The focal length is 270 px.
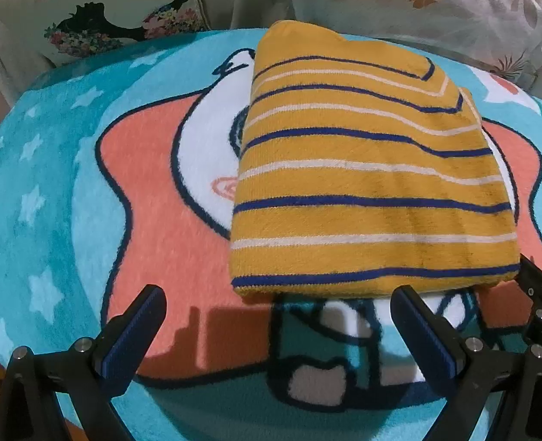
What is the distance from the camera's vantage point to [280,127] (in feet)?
0.50

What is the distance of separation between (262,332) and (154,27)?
406mm

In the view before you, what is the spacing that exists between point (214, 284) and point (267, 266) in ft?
0.20

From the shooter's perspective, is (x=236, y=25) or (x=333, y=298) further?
(x=236, y=25)

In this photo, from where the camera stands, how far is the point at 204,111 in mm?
238

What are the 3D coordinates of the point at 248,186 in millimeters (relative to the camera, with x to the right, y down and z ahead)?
(-13, -19, 148)

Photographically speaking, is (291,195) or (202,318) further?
(202,318)

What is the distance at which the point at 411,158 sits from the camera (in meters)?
0.14

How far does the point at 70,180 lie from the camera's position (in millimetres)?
220

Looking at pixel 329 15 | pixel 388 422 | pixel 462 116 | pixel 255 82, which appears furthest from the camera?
pixel 329 15

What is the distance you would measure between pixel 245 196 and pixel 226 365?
0.11 metres

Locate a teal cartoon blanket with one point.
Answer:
(45,222)

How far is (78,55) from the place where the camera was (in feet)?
0.98

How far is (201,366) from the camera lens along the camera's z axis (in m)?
0.15

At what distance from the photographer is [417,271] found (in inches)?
5.27

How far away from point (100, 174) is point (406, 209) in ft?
0.85

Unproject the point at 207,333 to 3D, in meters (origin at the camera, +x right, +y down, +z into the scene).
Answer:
(-0.042, 0.075, 0.162)

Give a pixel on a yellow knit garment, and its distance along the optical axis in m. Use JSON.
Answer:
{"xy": [369, 179], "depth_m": 0.140}

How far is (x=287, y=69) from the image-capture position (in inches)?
7.07
